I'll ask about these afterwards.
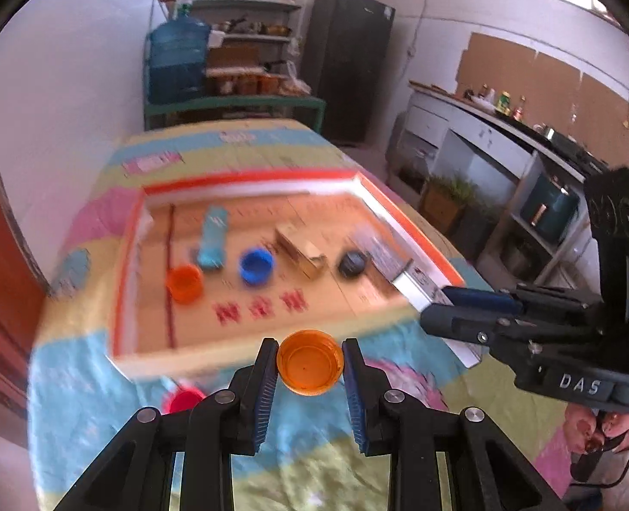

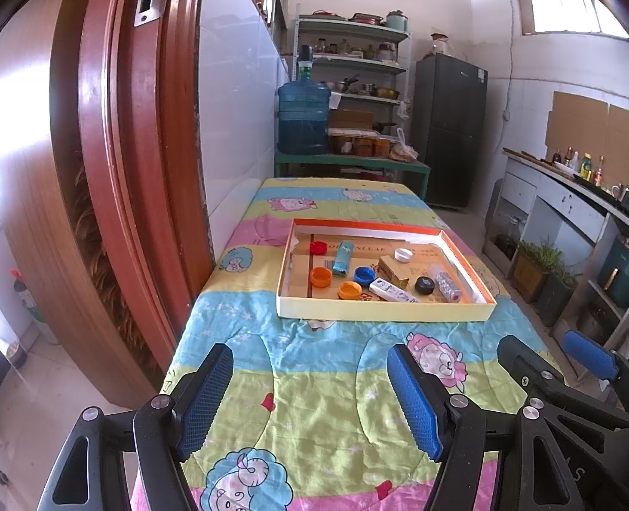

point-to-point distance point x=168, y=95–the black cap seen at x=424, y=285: 41 cm
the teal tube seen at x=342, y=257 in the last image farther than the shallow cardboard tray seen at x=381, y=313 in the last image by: 10 cm
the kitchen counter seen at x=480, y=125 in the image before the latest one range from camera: 97 cm
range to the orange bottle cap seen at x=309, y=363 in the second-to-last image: 11 cm
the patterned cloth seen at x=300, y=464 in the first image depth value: 12 cm
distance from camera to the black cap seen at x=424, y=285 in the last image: 36 cm
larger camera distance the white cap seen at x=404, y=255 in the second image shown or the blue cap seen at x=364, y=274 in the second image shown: the white cap
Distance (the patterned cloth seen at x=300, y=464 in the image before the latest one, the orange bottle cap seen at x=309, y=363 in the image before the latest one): 8 cm
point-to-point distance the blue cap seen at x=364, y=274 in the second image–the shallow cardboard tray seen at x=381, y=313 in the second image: 9 cm
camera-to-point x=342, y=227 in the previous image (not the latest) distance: 31 cm
